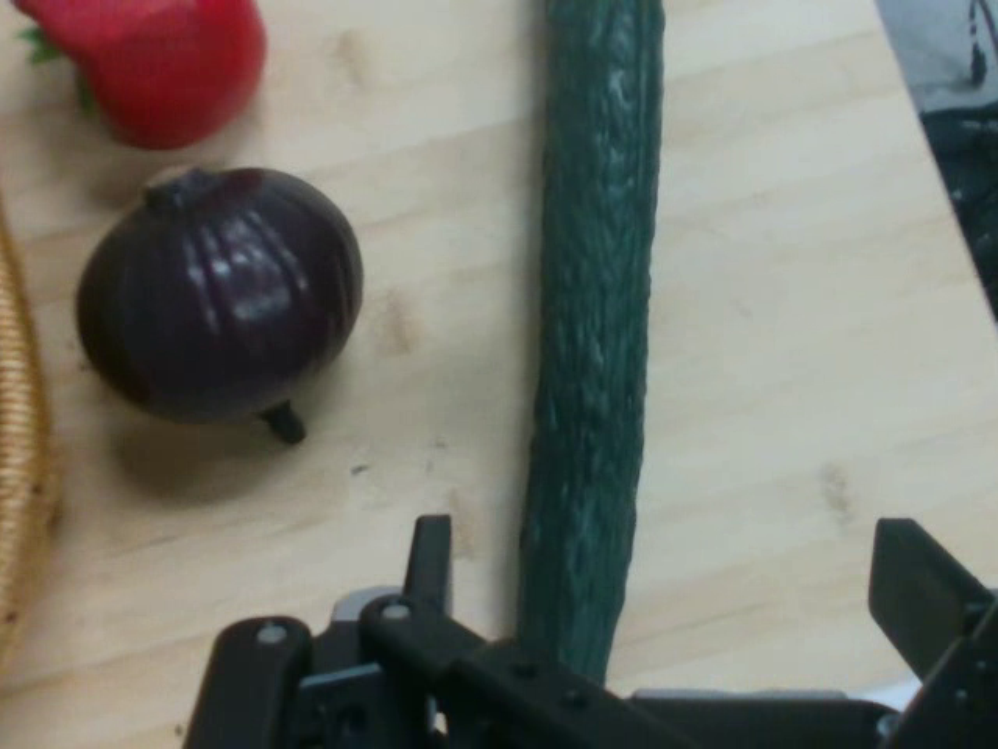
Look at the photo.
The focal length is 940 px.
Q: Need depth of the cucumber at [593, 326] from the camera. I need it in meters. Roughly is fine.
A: 0.28 meters
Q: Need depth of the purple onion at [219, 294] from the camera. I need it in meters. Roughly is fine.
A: 0.25 meters
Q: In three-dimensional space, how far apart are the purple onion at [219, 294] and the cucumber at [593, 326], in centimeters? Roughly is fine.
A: 11 centimeters
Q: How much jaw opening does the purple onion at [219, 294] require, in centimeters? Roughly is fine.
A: 7 centimeters
